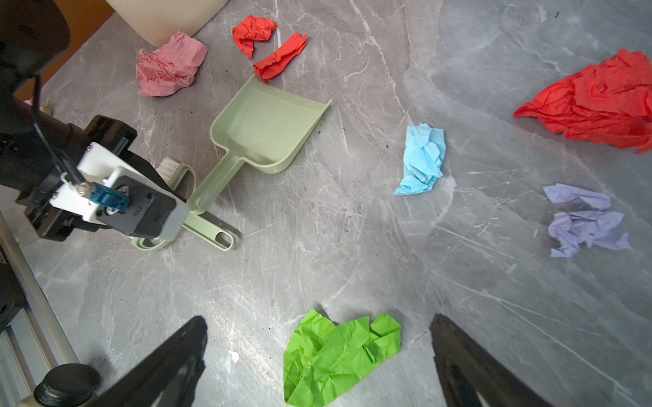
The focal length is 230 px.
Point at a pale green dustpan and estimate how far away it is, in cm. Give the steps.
Position in the image: (263, 126)
Endpoints: (209, 206), (286, 91)
Span in pixels = sqrt((286 - 209)^2 + (206 - 91)^2) = 138 px
Real span: about 17.2 cm
Depth = focal length * real span / span in pixels = 230 * 17.2 / 138 = 28.7 cm
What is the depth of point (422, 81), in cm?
27.2
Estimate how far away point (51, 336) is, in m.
0.270
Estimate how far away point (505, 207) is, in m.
0.210
